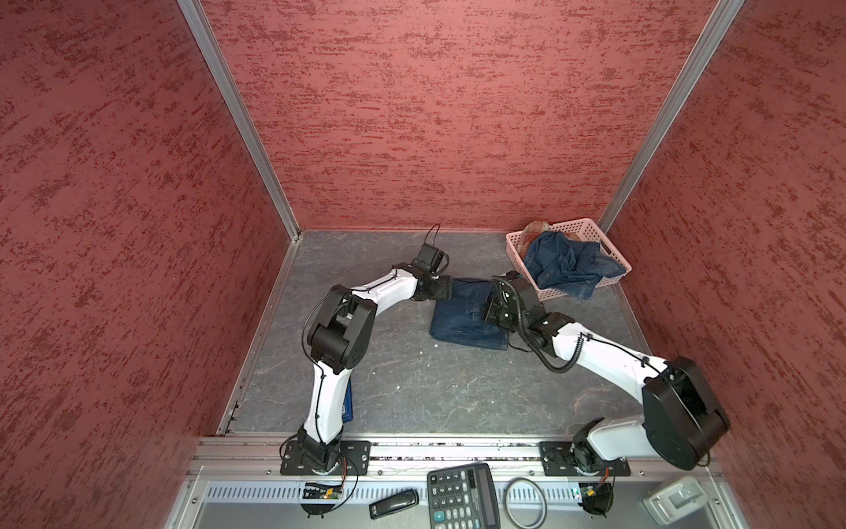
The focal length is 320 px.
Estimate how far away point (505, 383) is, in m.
0.873
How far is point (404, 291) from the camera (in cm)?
69.1
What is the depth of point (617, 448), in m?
0.591
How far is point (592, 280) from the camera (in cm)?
94.4
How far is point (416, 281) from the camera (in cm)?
72.7
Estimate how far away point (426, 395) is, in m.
0.853
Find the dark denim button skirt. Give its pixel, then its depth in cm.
(458, 317), 90.9 cm
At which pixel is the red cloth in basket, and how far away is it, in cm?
(534, 227), 111.0 cm
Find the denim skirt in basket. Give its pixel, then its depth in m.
(555, 260), 1.040 m
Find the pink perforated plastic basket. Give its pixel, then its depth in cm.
(584, 230), 121.1 cm
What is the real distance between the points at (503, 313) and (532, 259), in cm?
36.8
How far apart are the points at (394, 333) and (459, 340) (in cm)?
19.8
